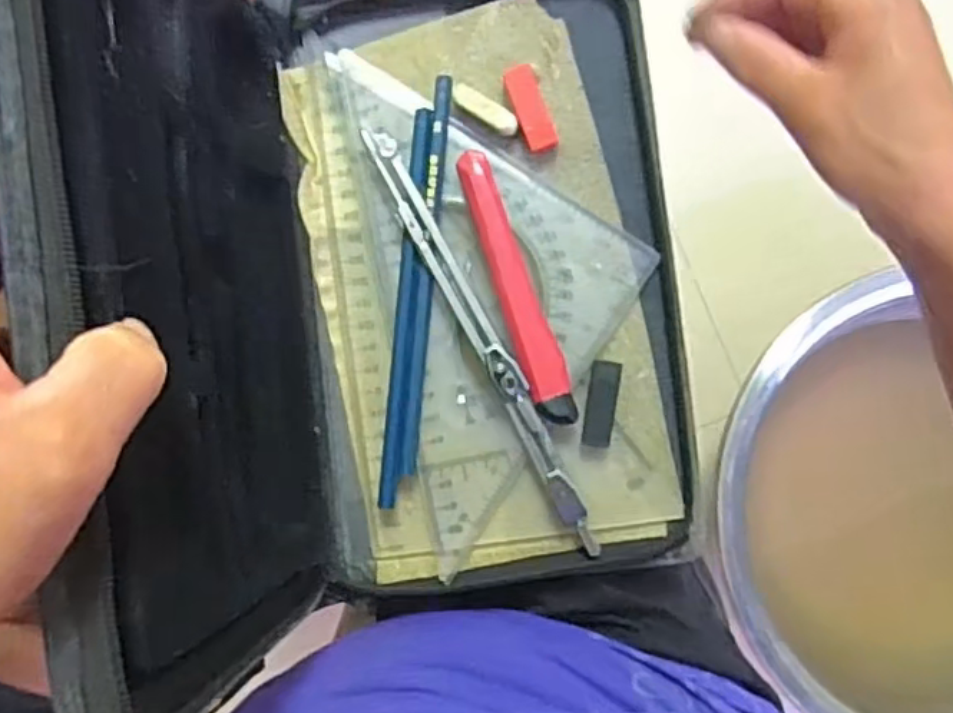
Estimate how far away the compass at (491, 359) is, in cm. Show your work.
Endpoints: (369, 129), (599, 554)
Physical span ≈ 20.9 cm
Apparent span = √((599 − 369)² + (554 − 129)²) = 483 px
Focal length ≈ 840 px
Depth = focal length × physical span / apparent span = 840 × 20.9 / 483 = 36.3 cm
